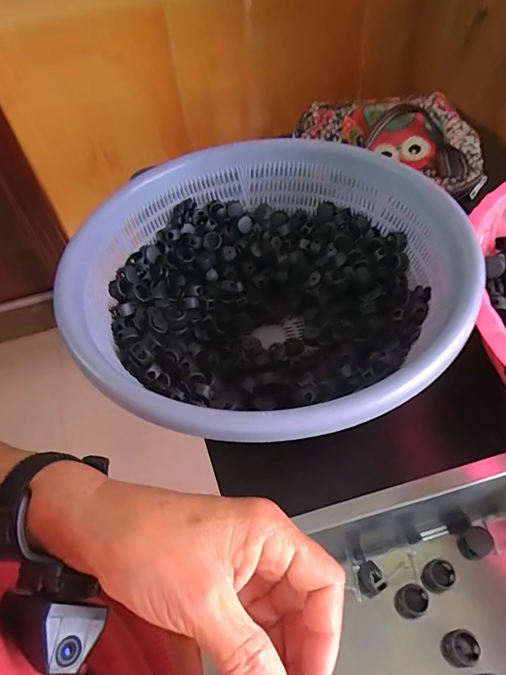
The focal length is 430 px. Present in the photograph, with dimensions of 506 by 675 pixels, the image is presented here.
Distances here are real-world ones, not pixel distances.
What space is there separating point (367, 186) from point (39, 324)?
4.047 feet

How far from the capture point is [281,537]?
0.19 m

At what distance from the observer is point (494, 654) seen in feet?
0.82

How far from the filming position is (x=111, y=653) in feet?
0.94

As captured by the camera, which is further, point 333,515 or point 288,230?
point 288,230

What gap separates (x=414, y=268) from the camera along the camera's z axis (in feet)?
1.15

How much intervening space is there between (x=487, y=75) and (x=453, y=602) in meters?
0.81

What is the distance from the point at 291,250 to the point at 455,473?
233 millimetres

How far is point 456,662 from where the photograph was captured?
24.5 centimetres

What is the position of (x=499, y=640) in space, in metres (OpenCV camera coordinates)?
(0.146, 0.179, 0.256)

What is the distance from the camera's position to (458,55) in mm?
749

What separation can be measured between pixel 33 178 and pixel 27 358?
0.54 meters

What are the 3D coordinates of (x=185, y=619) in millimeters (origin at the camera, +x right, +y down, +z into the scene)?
(-27, 111, 171)

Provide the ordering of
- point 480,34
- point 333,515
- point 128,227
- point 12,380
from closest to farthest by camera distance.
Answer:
point 333,515
point 128,227
point 480,34
point 12,380

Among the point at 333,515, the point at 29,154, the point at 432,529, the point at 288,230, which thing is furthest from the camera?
the point at 29,154

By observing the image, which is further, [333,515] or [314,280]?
[314,280]

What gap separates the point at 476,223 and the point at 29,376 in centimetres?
134.1

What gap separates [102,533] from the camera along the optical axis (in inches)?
7.26

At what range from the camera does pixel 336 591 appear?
0.19m

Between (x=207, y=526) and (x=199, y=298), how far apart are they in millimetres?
230

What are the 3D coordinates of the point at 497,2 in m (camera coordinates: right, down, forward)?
(0.382, -0.525, 0.678)

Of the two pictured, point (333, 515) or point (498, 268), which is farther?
point (498, 268)

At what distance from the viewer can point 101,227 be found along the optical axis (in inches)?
13.52
